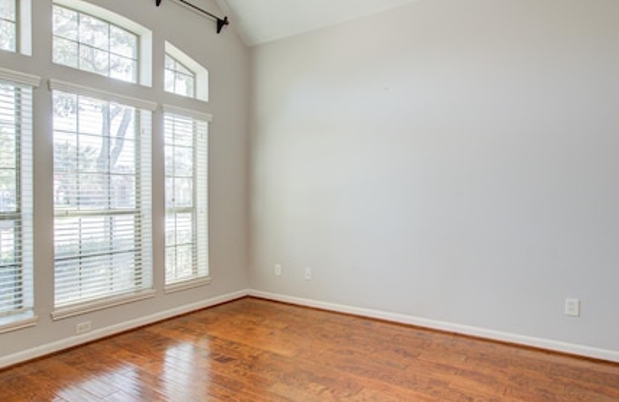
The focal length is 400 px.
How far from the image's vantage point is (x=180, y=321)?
387 centimetres

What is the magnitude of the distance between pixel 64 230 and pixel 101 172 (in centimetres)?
57

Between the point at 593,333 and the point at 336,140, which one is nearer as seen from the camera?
the point at 593,333

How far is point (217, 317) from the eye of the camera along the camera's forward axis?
13.3 ft

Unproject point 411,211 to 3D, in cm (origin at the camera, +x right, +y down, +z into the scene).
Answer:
(94, 10, 381)

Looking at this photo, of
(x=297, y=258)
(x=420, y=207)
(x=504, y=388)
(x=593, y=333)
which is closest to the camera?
(x=504, y=388)

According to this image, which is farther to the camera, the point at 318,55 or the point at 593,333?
the point at 318,55

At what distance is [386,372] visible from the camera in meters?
2.85

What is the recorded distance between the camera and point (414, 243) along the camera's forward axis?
3.80 metres

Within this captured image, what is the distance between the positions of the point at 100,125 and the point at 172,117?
767 mm

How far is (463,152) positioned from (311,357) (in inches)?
83.8

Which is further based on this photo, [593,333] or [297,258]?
[297,258]

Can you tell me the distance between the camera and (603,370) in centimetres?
292

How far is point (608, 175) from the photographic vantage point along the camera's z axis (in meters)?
3.03

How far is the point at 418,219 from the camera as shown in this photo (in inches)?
148

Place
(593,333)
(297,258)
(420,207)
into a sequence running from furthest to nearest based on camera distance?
(297,258)
(420,207)
(593,333)

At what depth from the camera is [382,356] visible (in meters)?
3.13

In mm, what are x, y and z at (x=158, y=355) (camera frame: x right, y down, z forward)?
(-1165, 1181, 3066)

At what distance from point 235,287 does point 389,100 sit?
8.90 ft

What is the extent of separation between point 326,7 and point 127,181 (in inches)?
102

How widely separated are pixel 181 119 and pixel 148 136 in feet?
1.58

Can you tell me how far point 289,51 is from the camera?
455 centimetres

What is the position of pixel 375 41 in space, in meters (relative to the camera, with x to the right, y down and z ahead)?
(0.64, -1.57, 4.00)
